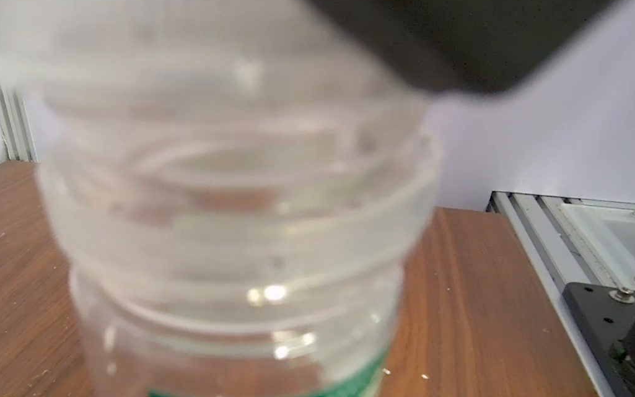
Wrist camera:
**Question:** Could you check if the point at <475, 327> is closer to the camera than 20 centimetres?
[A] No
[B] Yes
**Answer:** [A] No

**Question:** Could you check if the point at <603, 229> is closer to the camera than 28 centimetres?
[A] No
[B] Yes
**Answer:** [A] No

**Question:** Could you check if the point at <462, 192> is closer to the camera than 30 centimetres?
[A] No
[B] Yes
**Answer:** [A] No

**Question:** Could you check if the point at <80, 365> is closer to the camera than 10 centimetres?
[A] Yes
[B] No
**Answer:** [B] No

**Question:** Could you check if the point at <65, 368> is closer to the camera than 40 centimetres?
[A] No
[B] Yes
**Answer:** [B] Yes

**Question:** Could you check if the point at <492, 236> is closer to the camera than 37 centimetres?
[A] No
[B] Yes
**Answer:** [A] No

